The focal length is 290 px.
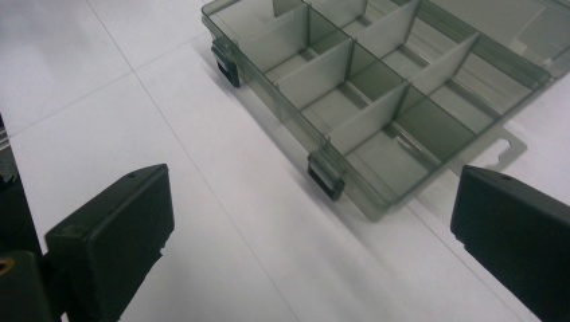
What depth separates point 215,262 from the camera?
175 millimetres

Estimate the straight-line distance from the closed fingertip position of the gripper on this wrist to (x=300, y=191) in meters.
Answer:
0.080

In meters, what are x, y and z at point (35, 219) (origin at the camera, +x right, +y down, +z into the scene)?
(-0.168, 0.040, 0.196)

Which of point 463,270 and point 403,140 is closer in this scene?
point 463,270

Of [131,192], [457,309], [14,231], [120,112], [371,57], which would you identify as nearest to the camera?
[131,192]

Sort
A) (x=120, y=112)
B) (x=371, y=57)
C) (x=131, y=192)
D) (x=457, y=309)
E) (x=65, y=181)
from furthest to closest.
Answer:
1. (x=120, y=112)
2. (x=65, y=181)
3. (x=371, y=57)
4. (x=457, y=309)
5. (x=131, y=192)

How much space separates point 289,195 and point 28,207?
181mm

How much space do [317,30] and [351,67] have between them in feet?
0.129

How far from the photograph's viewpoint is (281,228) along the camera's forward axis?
0.593ft

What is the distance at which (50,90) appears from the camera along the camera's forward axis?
0.811 feet

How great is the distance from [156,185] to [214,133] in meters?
0.137

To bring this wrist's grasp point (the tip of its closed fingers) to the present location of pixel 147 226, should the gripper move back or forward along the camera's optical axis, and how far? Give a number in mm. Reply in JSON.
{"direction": "back", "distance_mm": 35}

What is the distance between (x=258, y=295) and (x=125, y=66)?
22.1 centimetres

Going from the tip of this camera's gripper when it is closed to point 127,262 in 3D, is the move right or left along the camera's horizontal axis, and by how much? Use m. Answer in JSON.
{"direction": "left", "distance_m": 0.046}

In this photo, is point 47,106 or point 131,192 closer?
point 131,192

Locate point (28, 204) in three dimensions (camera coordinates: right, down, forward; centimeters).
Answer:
(-17.7, 3.1, 20.1)

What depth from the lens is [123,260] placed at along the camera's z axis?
6.7 cm

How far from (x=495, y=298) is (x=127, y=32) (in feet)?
1.139

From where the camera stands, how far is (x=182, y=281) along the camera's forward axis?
0.563 ft

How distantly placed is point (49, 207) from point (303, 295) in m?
0.181

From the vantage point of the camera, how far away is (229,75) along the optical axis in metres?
0.225

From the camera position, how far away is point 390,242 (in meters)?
0.172

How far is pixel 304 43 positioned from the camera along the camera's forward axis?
0.784 feet

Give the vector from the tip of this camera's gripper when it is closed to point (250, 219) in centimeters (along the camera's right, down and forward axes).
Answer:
(-3.0, 3.1, 7.3)

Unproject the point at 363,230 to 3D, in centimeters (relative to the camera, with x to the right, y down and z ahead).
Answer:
(4.8, 4.2, 17.6)

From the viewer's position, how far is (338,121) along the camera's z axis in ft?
0.693
